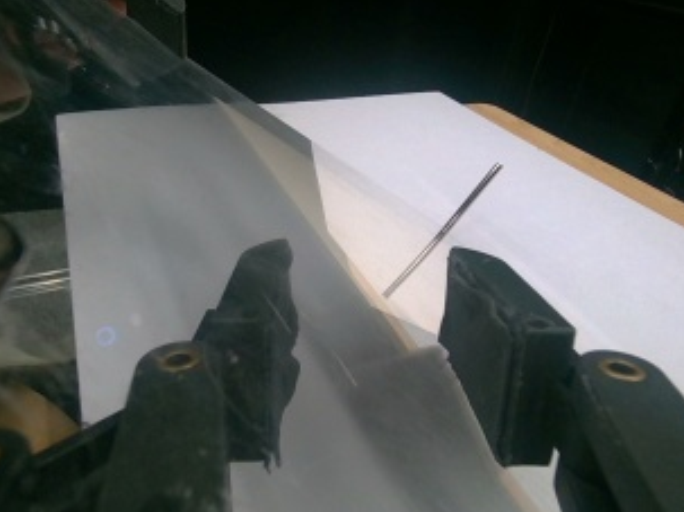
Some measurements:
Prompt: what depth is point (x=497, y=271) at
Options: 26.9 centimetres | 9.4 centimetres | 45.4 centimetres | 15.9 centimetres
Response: 9.4 centimetres

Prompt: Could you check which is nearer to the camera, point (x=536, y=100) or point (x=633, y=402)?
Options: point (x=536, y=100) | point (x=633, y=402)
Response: point (x=633, y=402)

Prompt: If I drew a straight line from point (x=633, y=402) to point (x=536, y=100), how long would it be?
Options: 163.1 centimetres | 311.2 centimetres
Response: 163.1 centimetres

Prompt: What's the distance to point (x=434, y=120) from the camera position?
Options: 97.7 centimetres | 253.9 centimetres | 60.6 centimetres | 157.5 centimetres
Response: 60.6 centimetres

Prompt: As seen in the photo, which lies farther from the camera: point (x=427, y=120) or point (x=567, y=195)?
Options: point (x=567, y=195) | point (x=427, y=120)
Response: point (x=427, y=120)

